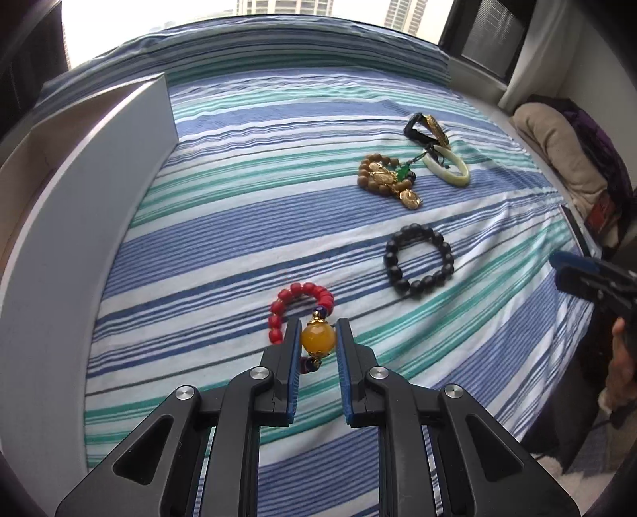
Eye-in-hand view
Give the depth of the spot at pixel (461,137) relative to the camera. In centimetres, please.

36.8 centimetres from the camera.

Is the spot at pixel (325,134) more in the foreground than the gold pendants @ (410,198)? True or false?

False

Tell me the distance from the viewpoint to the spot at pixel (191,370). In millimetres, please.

It's 140 millimetres away.

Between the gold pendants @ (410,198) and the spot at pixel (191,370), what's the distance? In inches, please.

Roughly 9.9 inches.

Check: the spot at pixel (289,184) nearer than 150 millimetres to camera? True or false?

False

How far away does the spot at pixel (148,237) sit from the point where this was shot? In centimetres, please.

18.3 centimetres, roughly.

